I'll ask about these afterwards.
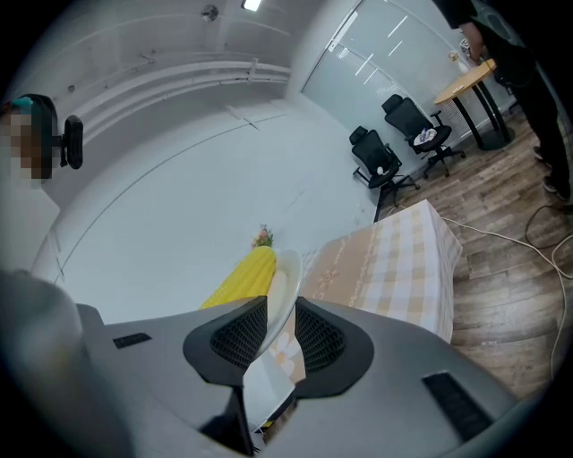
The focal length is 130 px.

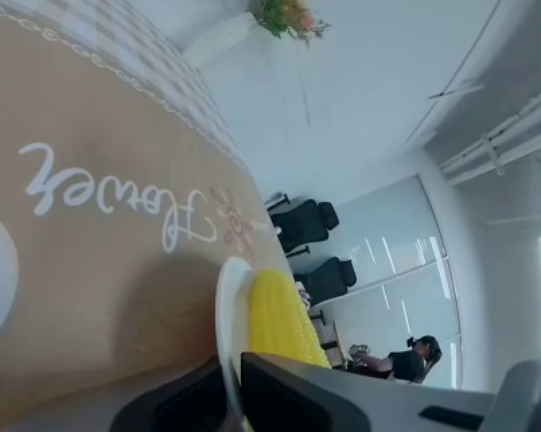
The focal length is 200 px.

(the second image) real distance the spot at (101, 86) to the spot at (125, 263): 15.0 cm
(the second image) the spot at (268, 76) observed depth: 70.7 cm
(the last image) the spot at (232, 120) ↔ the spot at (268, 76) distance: 23.7 cm
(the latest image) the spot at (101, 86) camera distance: 12.1 cm
